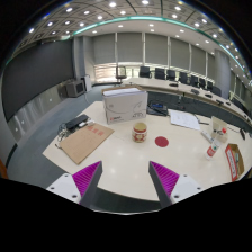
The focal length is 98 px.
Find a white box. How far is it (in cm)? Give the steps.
Location: (125, 103)
Edges: (103, 107), (147, 100)
Size in the image = sqrt((147 - 103)^2 + (107 - 100)^2) = 45 px
Physical size ≈ 31.9 cm
Distance from the camera = focal length * physical size / size in the image = 98 * 31.9 / 45 = 69.5 cm
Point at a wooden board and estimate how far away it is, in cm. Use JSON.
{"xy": [85, 142], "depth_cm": 58.1}
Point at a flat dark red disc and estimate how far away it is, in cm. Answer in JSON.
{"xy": [161, 142], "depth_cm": 58.3}
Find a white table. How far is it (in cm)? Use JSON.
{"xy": [118, 157], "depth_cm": 50.0}
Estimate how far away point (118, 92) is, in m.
0.69
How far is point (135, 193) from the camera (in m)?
0.34
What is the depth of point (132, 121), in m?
0.76
